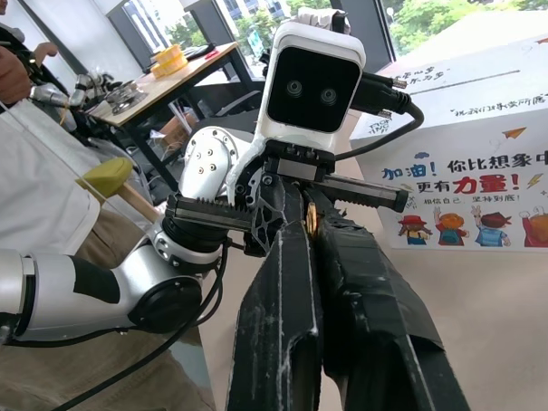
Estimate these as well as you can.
Which is further off, the point at 523,115 or the point at 499,301?
point at 499,301
Checking: how far is the point at 172,213 from my camera right now (centimeters)?
18.1
Distance of the point at 493,61 from the lens (centimeters)?
29.6
